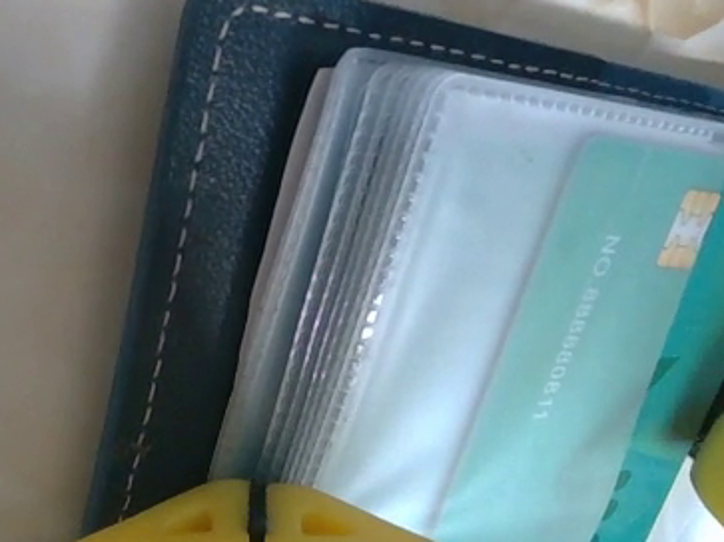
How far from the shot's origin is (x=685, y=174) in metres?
0.106

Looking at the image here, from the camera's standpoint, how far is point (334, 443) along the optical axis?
0.089 meters

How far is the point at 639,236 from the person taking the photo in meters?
0.106

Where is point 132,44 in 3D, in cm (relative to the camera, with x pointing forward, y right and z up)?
(7.4, -2.2, 2.2)

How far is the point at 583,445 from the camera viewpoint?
0.118 metres

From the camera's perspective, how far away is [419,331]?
9.0cm

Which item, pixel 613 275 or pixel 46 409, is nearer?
pixel 46 409

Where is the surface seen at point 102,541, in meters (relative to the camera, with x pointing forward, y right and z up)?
(0.073, -0.025, -0.026)

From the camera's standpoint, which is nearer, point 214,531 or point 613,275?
point 214,531

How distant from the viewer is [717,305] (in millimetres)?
123

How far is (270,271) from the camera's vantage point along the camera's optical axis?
3.24 inches

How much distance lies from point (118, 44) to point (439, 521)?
7.3 centimetres

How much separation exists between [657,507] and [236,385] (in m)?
0.085

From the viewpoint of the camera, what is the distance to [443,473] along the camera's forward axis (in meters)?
0.103

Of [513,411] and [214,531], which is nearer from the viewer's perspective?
[214,531]

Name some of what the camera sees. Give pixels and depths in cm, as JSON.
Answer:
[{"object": "open slate-blue card holder", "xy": [204, 252], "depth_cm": 8.0}, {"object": "teal-green card", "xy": [625, 351], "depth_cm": 11.4}]

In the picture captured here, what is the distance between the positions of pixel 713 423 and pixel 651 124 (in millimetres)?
62
